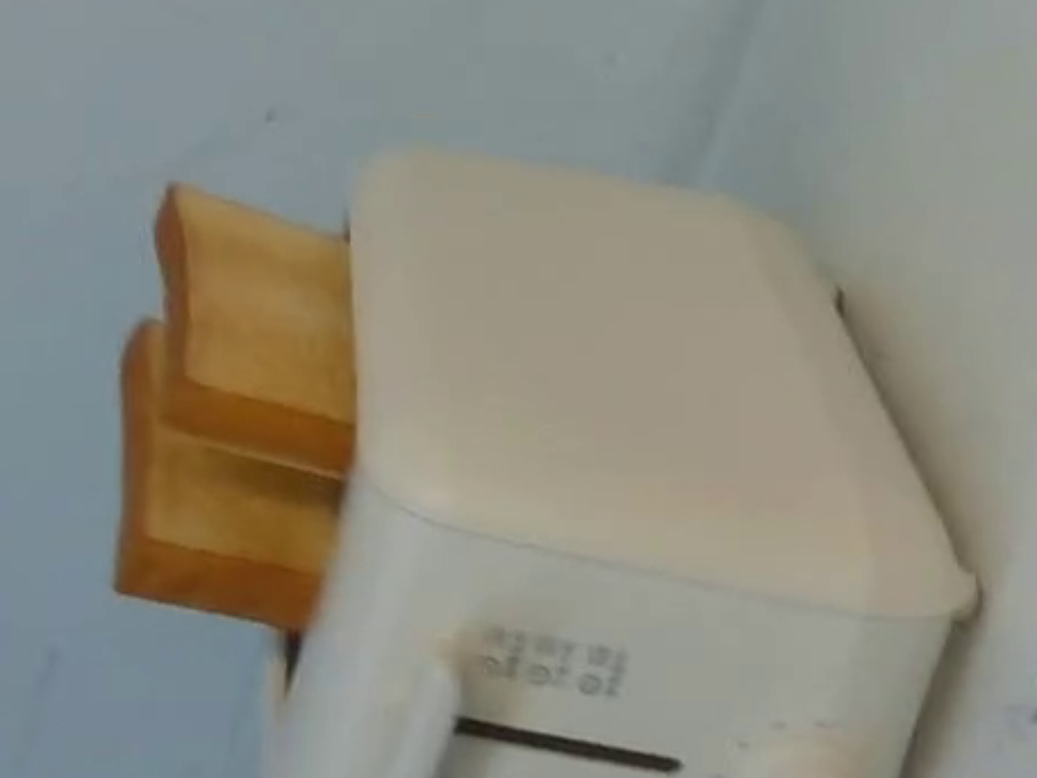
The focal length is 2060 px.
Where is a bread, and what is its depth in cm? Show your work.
Position in the image: (237, 410)
Opposite edges: (166, 335), (350, 327)
Size in the image = sqrt((350 - 166)**2 + (335 - 327)**2) = 184 px
Real size ~ 5.0 cm
Depth = focal length * real size / size in the image = 2060 * 5.0 / 184 = 56.0 cm
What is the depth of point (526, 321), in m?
0.566
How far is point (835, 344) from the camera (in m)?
0.623
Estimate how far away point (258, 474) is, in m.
0.544
